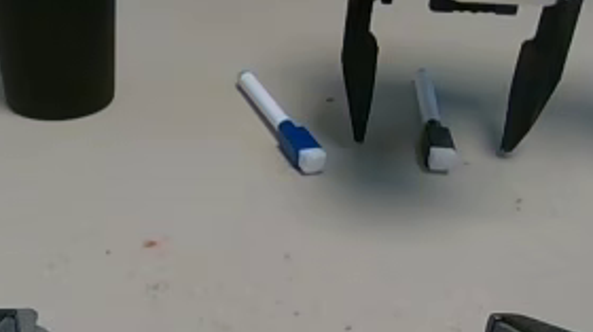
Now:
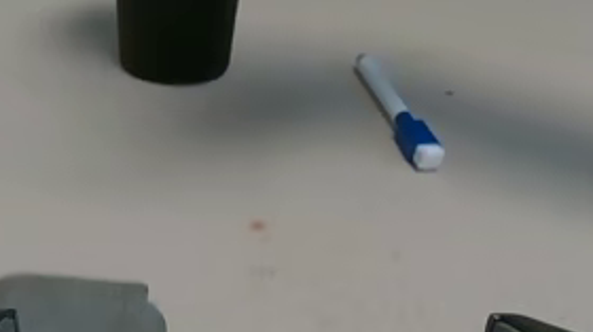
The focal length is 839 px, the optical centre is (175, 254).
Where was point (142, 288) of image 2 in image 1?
[32, 313]
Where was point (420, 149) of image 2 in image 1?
[303, 153]
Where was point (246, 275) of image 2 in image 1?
[142, 293]
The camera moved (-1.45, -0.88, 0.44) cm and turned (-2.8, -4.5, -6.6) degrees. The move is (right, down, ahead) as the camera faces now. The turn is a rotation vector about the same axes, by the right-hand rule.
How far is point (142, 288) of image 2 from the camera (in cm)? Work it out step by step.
Same point in image 1: (32, 313)
Lens distortion: small
With the camera's turn undone = (32, 313) rotated by (2.8, 4.5, 6.6) degrees = (96, 259)
Disparity in x = 96 - 142 = -46 px
Pixels from centre = 96 - 175 = -79 px
Depth = (focal length * move right - pixels from centre * move ahead) / disparity = (839 * (-1.45) - (-79) * 0.44) / (-46) = (-1216.55 - (-34.76)) / (-46) = -1181.79 / (-46) = 25.7 cm
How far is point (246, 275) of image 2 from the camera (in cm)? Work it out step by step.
Same point in image 1: (142, 293)
Lens distortion: small
With the camera's turn undone = (142, 293) rotated by (2.8, 4.5, 6.6) degrees = (206, 252)
Disparity in x = 206 - 246 = -40 px
Pixels from centre = 206 - 175 = 31 px
Depth = (focal length * move right - pixels from centre * move ahead) / disparity = (839 * (-1.45) - 31 * 0.44) / (-40) = (-1216.55 - 13.64) / (-40) = -1230.19 / (-40) = 30.8 cm
